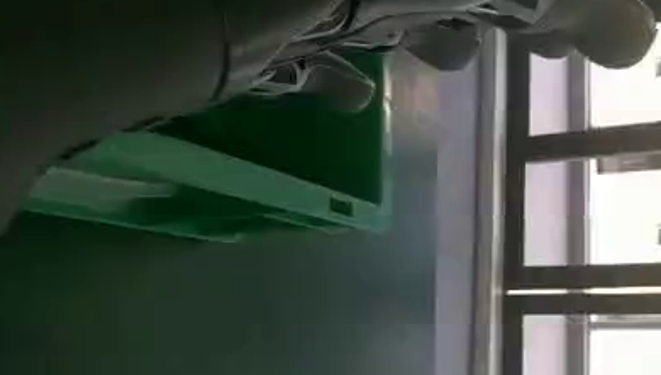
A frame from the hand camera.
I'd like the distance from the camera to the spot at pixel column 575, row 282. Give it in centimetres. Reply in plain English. The estimated depth of the spot at pixel column 575, row 282 from the camera is 266.8 centimetres.
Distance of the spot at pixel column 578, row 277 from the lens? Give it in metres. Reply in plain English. The spot at pixel column 578, row 277 lies at roughly 2.668 metres from the camera.
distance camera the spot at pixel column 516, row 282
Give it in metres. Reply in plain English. In this image, the depth of the spot at pixel column 516, row 282 is roughly 2.760 metres.
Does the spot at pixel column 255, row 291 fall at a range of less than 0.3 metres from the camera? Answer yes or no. No.
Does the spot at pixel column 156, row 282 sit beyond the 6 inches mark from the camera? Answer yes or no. Yes.
